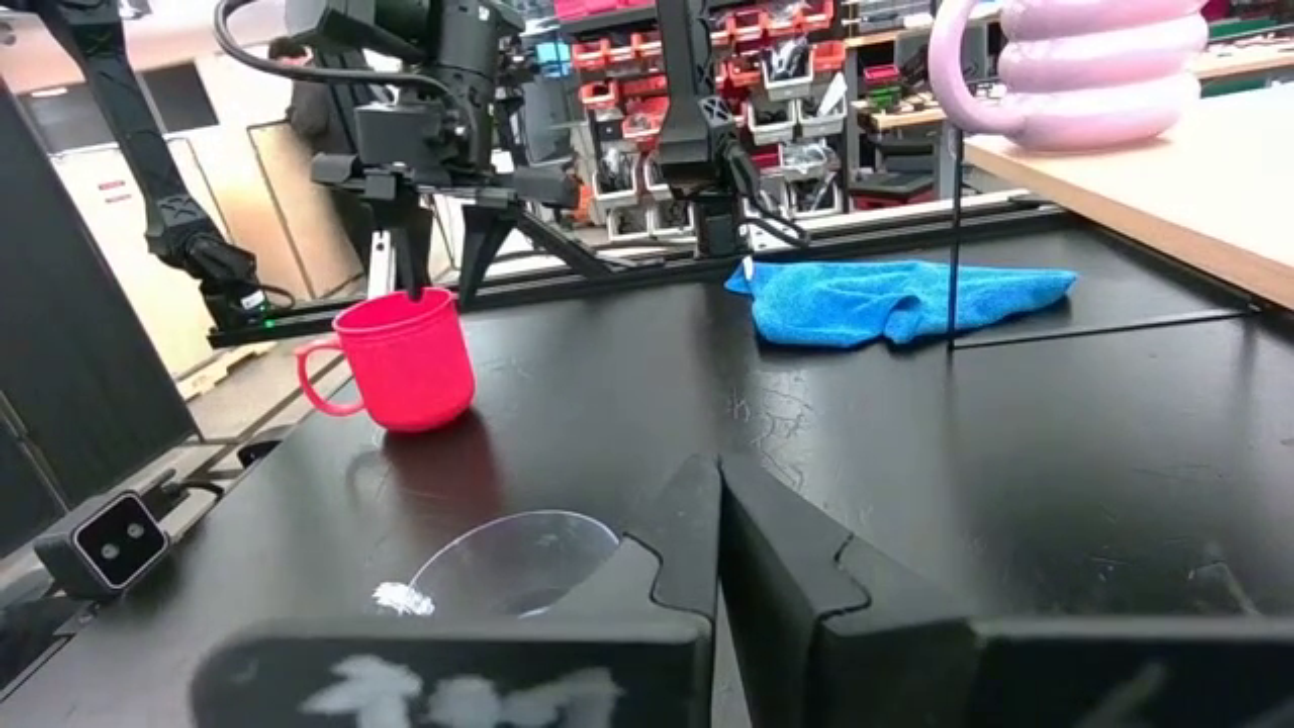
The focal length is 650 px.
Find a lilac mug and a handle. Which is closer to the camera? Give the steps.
Lilac mug: pixel (1098, 53), depth ~ 29.7 cm
Handle: pixel (338, 411), depth ~ 49.8 cm
Comparison: 29.7 < 49.8
Closer: lilac mug
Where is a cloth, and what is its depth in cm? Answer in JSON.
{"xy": [829, 304], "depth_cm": 54.0}
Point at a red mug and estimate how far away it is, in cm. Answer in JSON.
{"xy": [397, 340], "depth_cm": 45.2}
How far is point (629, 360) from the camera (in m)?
0.55
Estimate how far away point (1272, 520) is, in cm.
27.9
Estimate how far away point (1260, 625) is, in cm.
3.3
